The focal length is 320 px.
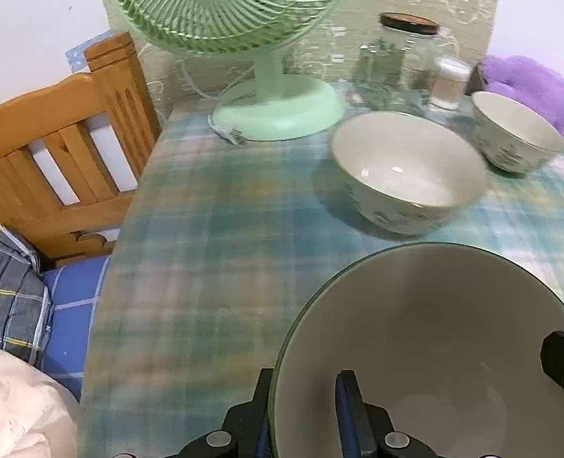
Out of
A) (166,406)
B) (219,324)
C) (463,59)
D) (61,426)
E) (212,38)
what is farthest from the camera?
(463,59)

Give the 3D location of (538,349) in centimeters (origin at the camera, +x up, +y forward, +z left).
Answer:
(-4.4, 9.5, -10.7)

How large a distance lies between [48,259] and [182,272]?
0.751 meters

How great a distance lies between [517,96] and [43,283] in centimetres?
104.6

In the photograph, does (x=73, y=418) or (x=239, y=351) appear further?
(x=73, y=418)

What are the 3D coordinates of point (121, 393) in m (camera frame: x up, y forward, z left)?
(-0.108, 0.183, 0.117)

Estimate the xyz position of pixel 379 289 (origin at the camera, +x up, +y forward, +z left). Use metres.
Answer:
(-0.023, 0.118, -0.038)

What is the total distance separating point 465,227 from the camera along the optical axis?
0.261m

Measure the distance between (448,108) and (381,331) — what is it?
0.433m

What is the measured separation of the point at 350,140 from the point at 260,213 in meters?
0.100

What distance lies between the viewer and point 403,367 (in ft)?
0.412

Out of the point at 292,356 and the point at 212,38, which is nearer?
the point at 292,356

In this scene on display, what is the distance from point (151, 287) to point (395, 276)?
7.68 inches

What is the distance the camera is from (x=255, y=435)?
70 millimetres

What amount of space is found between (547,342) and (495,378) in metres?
0.033

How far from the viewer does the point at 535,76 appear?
1.172 ft

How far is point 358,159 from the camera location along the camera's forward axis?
0.258m

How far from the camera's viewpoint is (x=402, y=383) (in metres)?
0.125

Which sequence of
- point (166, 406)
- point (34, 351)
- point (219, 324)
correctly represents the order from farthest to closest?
point (34, 351), point (219, 324), point (166, 406)

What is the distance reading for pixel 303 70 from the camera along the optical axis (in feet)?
1.537

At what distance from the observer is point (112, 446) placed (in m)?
0.157

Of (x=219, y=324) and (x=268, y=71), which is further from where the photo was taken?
(x=268, y=71)

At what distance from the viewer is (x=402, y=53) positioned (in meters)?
0.320
